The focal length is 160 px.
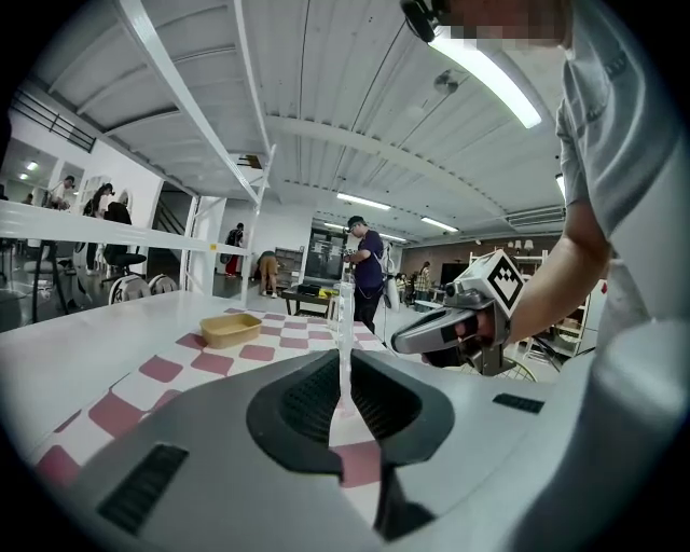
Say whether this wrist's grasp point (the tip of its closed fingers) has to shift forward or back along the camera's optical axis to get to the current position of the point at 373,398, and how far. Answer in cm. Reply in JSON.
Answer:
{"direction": "back", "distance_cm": 3.4}

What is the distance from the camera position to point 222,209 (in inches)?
51.47

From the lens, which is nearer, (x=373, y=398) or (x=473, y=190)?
(x=373, y=398)

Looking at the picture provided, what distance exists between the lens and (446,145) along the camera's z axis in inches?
65.93

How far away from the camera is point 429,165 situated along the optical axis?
2125 mm

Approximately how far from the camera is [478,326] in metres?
0.162

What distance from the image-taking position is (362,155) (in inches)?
93.63

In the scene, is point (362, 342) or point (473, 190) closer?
point (362, 342)

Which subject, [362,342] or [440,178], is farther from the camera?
[440,178]

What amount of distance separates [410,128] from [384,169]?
1.065 m

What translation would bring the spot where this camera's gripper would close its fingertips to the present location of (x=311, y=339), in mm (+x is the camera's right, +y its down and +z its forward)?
(-114, 161, 389)

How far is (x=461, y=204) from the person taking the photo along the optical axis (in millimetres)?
3082

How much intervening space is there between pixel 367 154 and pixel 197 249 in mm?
2773

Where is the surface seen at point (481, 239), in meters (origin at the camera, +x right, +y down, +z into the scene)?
(3.740, -0.900, 3.629)

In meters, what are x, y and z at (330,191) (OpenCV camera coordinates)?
(-0.338, -2.029, 3.794)

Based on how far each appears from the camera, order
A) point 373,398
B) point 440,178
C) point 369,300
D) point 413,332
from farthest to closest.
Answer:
point 440,178, point 369,300, point 413,332, point 373,398

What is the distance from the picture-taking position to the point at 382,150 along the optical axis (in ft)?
6.431

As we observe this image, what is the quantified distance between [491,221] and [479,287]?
4908mm

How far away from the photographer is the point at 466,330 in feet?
0.530

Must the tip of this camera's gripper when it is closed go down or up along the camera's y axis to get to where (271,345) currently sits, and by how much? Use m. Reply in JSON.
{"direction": "down", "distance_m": 0.147}

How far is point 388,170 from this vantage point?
8.705 ft

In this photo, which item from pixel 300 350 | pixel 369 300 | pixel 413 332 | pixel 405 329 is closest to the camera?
pixel 413 332

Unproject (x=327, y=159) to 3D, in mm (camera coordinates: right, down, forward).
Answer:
(-305, -2067, 2596)

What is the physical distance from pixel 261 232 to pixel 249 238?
3688 mm

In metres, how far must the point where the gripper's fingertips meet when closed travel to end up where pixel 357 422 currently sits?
0.213

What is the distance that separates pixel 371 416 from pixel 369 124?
2604mm

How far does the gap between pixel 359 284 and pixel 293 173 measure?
9.936 ft
